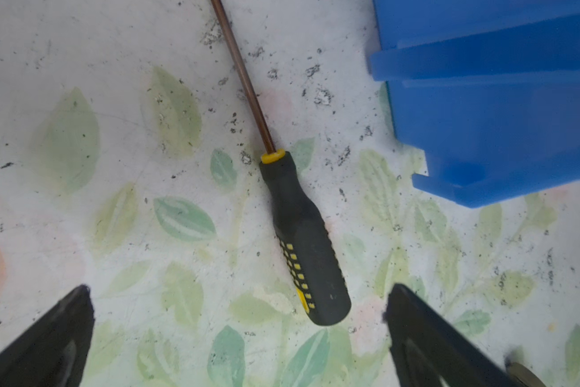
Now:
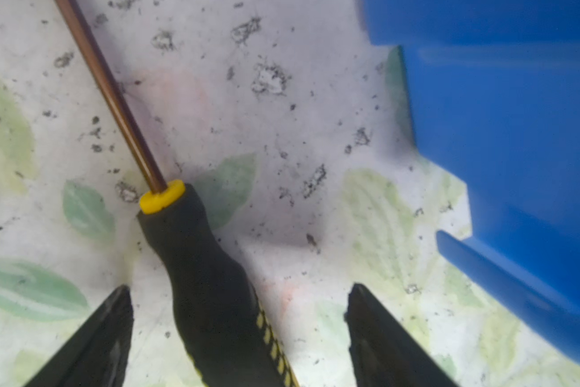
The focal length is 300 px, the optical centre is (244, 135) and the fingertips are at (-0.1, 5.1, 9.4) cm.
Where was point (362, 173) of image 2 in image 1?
[368, 152]
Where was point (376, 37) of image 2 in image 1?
[378, 76]
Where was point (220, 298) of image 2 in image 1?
[307, 212]
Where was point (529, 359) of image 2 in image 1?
[466, 282]
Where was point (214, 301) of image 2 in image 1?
[304, 213]
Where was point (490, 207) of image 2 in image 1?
[437, 157]
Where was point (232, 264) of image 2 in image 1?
[307, 197]
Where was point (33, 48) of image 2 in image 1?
[208, 74]
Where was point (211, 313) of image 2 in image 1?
[303, 219]
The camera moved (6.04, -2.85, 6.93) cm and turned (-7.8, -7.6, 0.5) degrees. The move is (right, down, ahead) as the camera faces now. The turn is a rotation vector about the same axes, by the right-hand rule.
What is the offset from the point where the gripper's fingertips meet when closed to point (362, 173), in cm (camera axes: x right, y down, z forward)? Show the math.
In image 1: (368, 152)
Lens distortion: small
Without the rotation = (368, 152) rotated by (7.8, 7.6, -0.5) degrees = (418, 109)
Parallax in y = 109 − 173 = -64 px
Pixels from centre = 109 − 135 = -26 px
Depth = (focal length × move down − pixels from centre × move ahead) / parallax = (300 × (-2.85) − (-26) × 6.93) / (-64) = (-855 − (-180.18)) / (-64) = -674.82 / (-64) = 10.5 cm
Right of the camera = (x − centre x) × depth / focal length = (362 − 244) × 10.5 / 300 = 4.1 cm
Down from the camera = (y − centre y) × depth / focal length = (173 − 135) × 10.5 / 300 = 1.3 cm
From the fingertips = (right, down, depth) − fingertips = (4.1, 1.3, 10.5) − (-0.1, 5.1, 9.4) = (4.2, -3.8, 1.1) cm
Would the fingertips close on that exact spot? no
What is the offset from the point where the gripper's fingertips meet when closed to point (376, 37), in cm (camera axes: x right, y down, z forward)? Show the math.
In image 1: (378, 76)
Lens distortion: small
Without the rotation = (378, 76) rotated by (7.8, 7.6, -0.5) degrees = (435, 24)
Parallax in x = 435 − 376 = 59 px
Pixels from centre = 435 − 244 = 191 px
Depth = (focal length × move right − pixels from centre × move ahead) / parallax = (300 × 6.04 − 191 × 6.93) / 59 = (1812 − 1323.63) / 59 = 488.37 / 59 = 8.3 cm
Right of the camera ≈ 3.7 cm
Down from the camera ≈ -2.5 cm
From the fingertips = (right, down, depth) − fingertips = (3.7, -2.5, 8.3) − (-0.1, 5.1, 9.4) = (3.8, -7.6, -1.1) cm
Would the fingertips close on that exact spot? no
